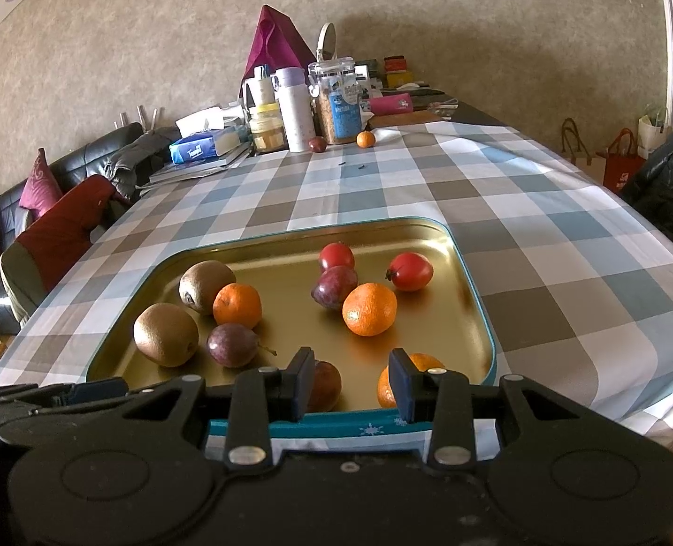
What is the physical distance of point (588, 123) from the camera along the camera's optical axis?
1558mm

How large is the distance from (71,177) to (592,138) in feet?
10.684

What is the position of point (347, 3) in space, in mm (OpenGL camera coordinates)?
(35, 1332, -1350)

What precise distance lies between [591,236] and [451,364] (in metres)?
0.240

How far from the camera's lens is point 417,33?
1.422 m

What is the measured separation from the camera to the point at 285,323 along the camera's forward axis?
0.933ft

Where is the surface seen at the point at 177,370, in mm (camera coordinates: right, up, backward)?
(-130, -79, -257)

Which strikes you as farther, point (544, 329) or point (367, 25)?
point (367, 25)

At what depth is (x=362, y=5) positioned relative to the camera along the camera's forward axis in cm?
135.6

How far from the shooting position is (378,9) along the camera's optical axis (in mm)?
1362

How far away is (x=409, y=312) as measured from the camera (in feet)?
0.888

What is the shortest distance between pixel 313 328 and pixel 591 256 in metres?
0.278

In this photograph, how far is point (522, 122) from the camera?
1630 mm

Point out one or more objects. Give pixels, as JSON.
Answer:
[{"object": "half-hidden tangerine", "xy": [385, 388]}]

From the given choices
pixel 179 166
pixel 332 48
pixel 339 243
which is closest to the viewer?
pixel 339 243

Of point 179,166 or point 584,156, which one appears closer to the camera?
point 179,166

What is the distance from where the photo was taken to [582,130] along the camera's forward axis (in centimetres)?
159.1

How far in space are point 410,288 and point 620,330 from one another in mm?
181
